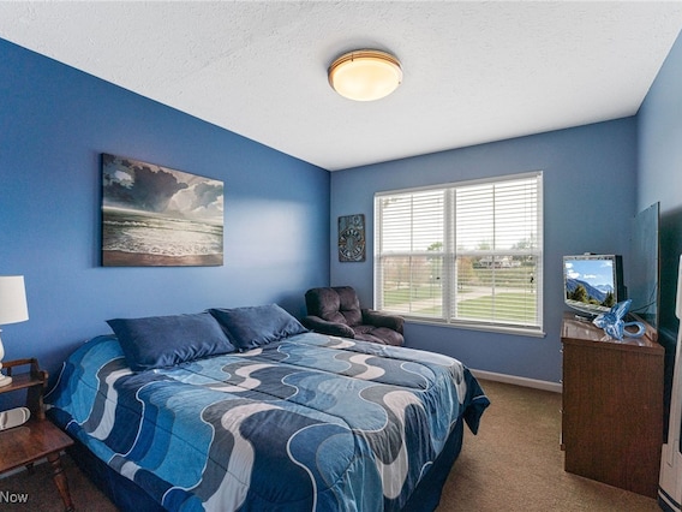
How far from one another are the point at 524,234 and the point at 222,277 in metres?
3.14

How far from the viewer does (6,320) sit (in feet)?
5.71

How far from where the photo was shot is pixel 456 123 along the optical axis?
316 cm

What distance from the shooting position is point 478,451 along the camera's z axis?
2.30m

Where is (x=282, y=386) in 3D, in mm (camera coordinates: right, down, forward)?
(-315, 707, 1829)

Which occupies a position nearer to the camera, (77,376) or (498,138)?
(77,376)

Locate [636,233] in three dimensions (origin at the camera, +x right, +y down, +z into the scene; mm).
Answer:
(2273, -170, 2549)

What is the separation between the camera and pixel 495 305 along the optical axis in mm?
3696

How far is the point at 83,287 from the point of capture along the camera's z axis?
7.81 ft

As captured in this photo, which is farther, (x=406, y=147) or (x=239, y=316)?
(x=406, y=147)

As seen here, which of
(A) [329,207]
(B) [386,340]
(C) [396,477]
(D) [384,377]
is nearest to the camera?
(C) [396,477]

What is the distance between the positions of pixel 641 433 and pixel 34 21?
407cm

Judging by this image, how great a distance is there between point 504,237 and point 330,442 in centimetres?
314

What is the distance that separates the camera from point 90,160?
2421 millimetres

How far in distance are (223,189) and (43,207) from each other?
4.64 ft

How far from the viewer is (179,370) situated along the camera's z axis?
6.92 feet

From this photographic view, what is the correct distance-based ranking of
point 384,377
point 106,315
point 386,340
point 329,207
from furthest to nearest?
1. point 329,207
2. point 386,340
3. point 106,315
4. point 384,377

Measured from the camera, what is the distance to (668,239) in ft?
6.89

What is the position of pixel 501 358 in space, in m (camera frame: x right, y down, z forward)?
(1.72, 1.10, 3.58)

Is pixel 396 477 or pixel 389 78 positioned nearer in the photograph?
pixel 396 477

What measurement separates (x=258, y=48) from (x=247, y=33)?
136 mm

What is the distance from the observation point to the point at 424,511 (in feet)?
5.40

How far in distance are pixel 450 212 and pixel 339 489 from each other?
11.1 ft
